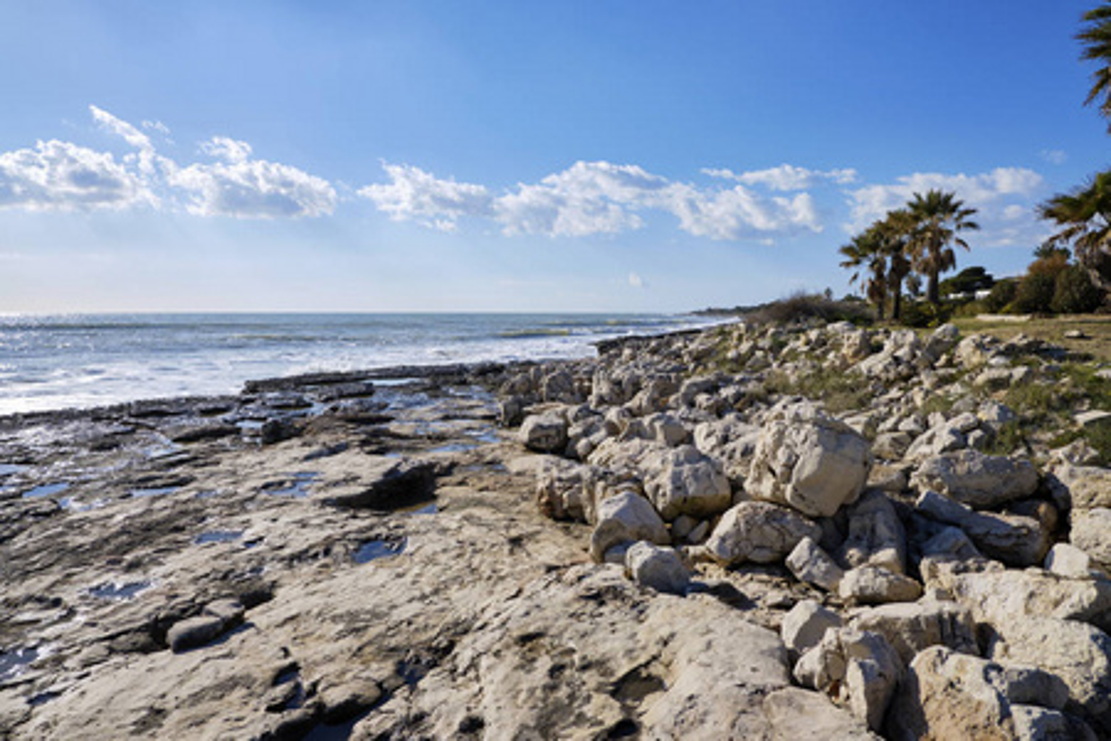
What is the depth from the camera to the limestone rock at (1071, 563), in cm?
444.9
